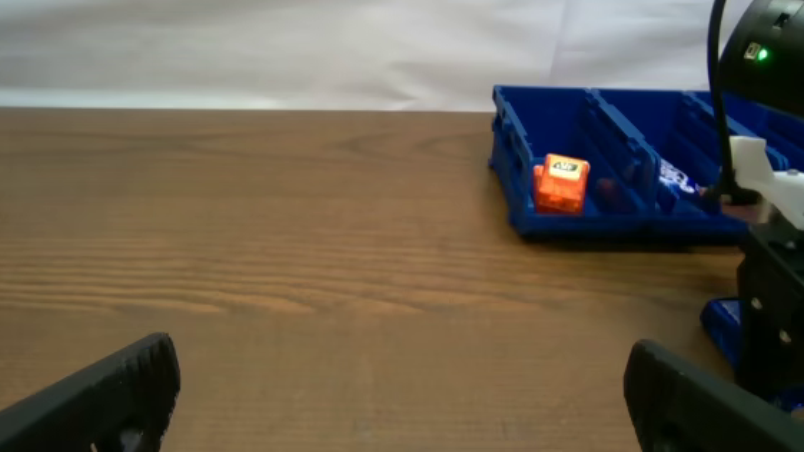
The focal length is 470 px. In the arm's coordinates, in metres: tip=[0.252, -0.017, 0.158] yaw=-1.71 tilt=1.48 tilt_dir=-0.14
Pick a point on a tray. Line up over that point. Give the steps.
Tray: at (617, 220)
Spot straight below the gripper: below the picture
Gap right in the picture: about 0.166 m
Gap up in the picture: about 0.247 m
Picture right, in the arm's axes = (cos(yaw), sin(yaw)) = (cos(-1.71), sin(-1.71)) = (-0.139, -0.990)
Picture up, in the arm's axes = (-sin(yaw), cos(yaw)) = (0.990, -0.139)
Move = gap right * picture right + gap up * picture up = 0.166 * (-0.139, -0.990) + 0.247 * (0.990, -0.139) = (0.221, -0.199) m
Goal = tip + move = (0.252, -0.017) + (0.221, -0.199) = (0.473, -0.216) m
Distance to move = sqrt(0.221^2 + (-0.199)^2) = 0.297 m
Already lined up (within 0.02 m)? 0.297 >= 0.02, so no
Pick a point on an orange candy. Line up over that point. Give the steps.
Orange candy: at (562, 183)
Spot straight below the gripper: below the picture
Gap right in the picture: about 0.128 m
Gap up in the picture: about 0.282 m
Picture right, in the arm's axes = (cos(yaw), sin(yaw)) = (cos(-1.71), sin(-1.71)) = (-0.139, -0.990)
Picture up, in the arm's axes = (-sin(yaw), cos(yaw)) = (0.990, -0.139)
Move = gap right * picture right + gap up * picture up = 0.128 * (-0.139, -0.990) + 0.282 * (0.990, -0.139) = (0.261, -0.166) m
Goal = tip + move = (0.252, -0.017) + (0.261, -0.166) = (0.513, -0.183) m
Distance to move = sqrt(0.261^2 + (-0.166)^2) = 0.309 m
Already lined up (within 0.02 m)? 0.309 >= 0.02, so no
